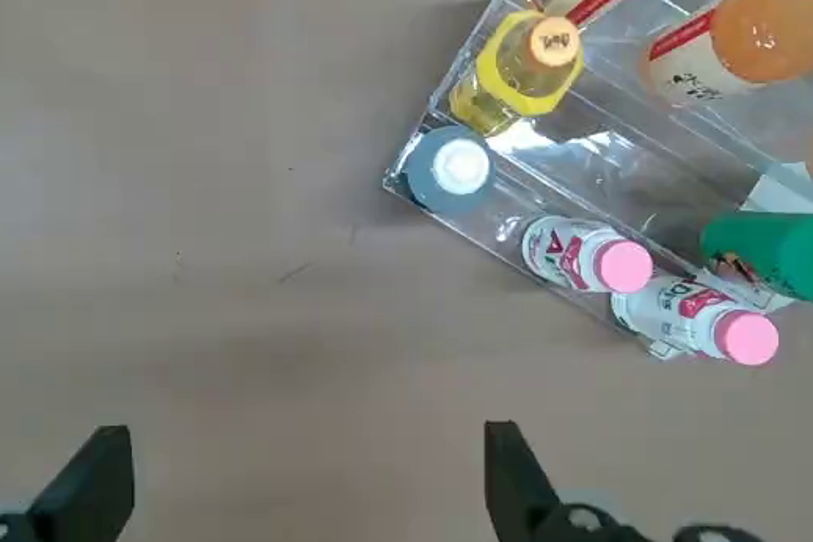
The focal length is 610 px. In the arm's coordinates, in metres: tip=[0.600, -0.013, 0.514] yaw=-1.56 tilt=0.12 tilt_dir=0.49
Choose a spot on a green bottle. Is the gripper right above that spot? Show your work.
Green bottle: at (796, 252)
Where the gripper would land: (367, 260)
Offset right in the picture ≈ 0.312 m
Offset up in the picture ≈ 0.022 m
Picture right, in the arm's axes = (cos(yaw), sin(yaw)) = (cos(-1.56), sin(-1.56)) = (0.011, -1.000)
Picture up, in the arm's axes = (-sin(yaw), cos(yaw)) = (1.000, 0.011)
Move = offset right × picture right + offset up × picture up = 0.312 × (0.011, -1.000) + 0.022 × (1.000, 0.011) = (0.025, -0.312) m
New position = tip + move = (0.600, -0.013) + (0.025, -0.312) = (0.625, -0.325) m
Length of the move = √(0.025² + (-0.312)²) = 0.313 m
Lined up (within 0.02 m)? 0.313 ≥ 0.02, so no
